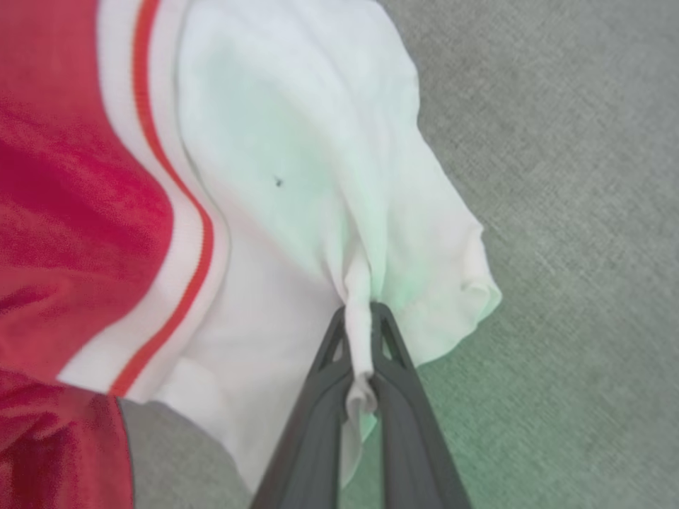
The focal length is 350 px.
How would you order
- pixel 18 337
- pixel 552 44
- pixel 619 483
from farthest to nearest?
pixel 552 44 > pixel 619 483 > pixel 18 337

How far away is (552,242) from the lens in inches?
5.12

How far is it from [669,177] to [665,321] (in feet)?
0.200

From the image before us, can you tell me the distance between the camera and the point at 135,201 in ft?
0.362

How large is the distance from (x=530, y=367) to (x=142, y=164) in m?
0.147

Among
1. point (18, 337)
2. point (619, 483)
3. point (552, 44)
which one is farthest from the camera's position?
point (552, 44)

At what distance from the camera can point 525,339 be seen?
125 mm

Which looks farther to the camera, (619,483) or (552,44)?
(552,44)

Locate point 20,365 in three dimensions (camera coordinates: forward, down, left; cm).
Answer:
(10.1, 3.1, 9.1)

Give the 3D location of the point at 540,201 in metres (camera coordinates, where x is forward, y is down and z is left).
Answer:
(0.132, -0.020, -0.077)

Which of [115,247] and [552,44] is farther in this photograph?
[552,44]

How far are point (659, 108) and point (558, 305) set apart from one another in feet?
0.341

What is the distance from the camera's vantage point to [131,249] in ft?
0.371

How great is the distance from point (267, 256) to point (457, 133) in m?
0.085

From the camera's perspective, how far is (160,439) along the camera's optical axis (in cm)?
11.8

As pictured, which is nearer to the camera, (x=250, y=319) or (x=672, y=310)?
(x=250, y=319)

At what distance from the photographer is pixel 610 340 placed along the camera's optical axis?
0.128 m

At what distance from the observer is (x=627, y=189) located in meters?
0.137

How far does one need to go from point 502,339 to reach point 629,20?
160mm

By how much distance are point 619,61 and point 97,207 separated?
0.214 metres

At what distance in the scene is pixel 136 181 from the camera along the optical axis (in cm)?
11.0

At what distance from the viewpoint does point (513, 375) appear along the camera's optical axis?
0.403 ft

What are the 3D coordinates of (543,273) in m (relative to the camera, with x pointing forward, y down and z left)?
(0.128, 0.007, -0.076)
